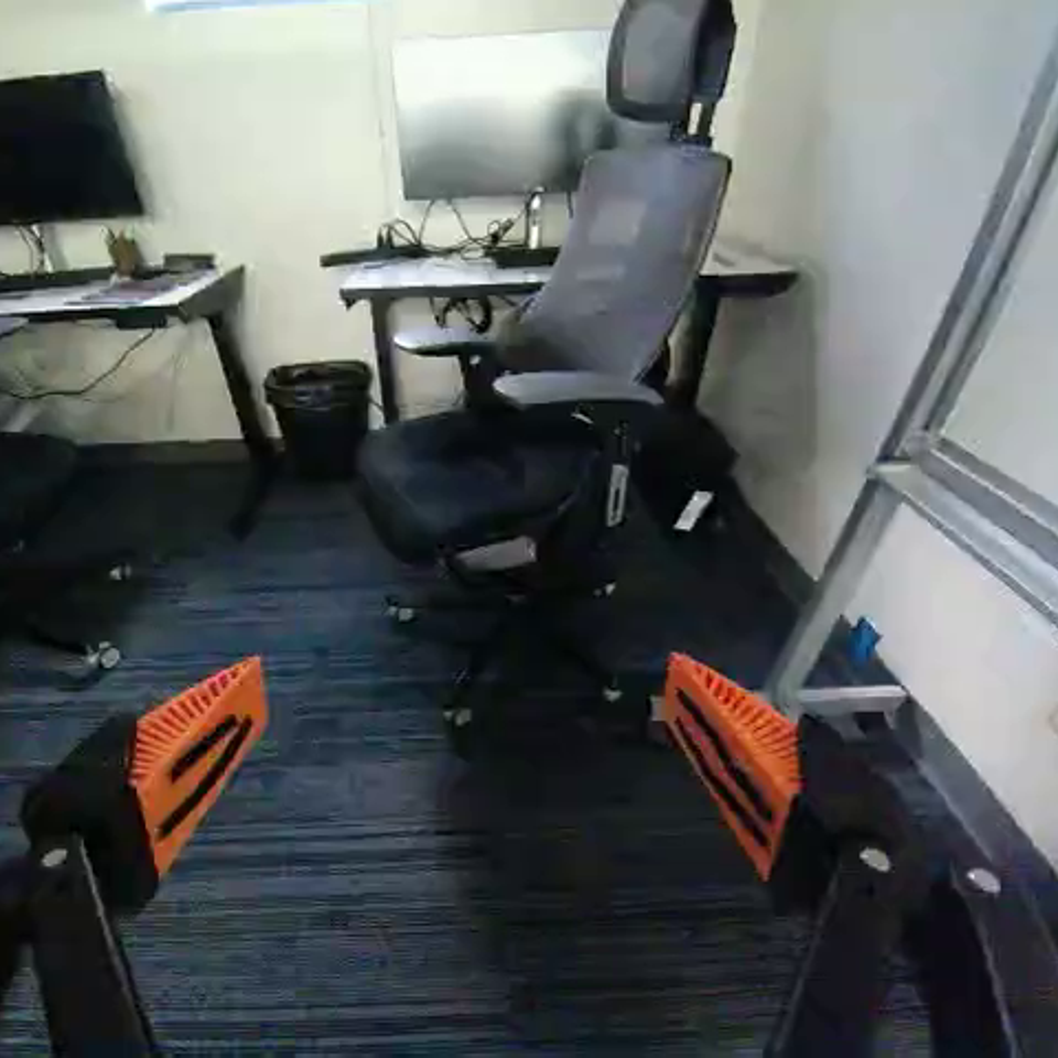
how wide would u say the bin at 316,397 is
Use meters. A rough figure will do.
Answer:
About 0.33 meters, judging by the image.
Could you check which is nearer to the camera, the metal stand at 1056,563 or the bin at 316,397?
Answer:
The metal stand sits closer.
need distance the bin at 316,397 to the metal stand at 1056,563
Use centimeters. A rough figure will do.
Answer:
Looks like 182 centimeters.
